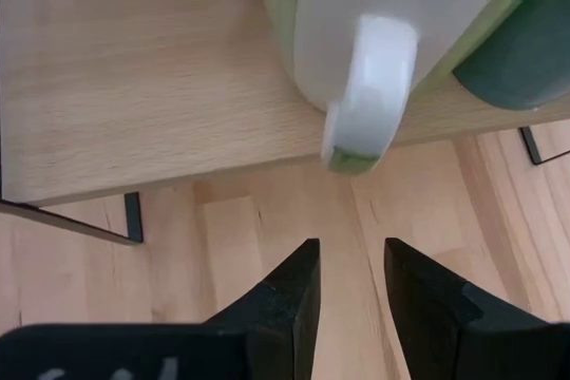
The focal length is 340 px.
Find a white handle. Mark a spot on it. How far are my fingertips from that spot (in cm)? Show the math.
Where the fingertips would meet: at (356, 251), depth ≈ 10.9 cm
White handle: at (362, 117), depth ≈ 8.3 cm
Forward = object depth − fingertip depth = 8.3 − 10.9 = -2.6 cm
Right of the fingertips ≈ -0.1 cm
Down from the fingertips ≈ -3.7 cm
Straight-line distance = √(forward² + right² + down²) = √((-2.6)² + (-0.1)² + (-3.7)²) = 4.5 cm
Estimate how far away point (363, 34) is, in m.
0.08
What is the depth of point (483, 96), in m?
0.18
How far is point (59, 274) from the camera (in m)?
0.27
